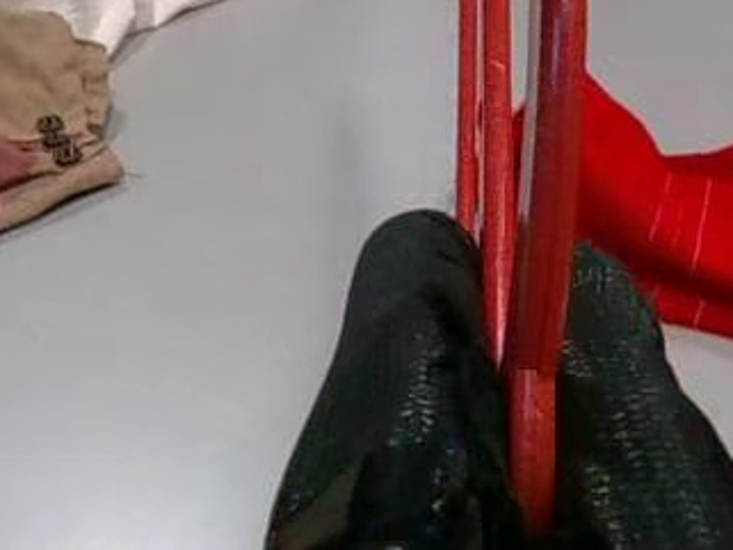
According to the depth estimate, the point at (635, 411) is 6 centimeters from the camera.
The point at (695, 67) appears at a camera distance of 40 centimeters.
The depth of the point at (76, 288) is 28 centimeters.
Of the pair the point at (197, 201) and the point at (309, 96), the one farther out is the point at (309, 96).
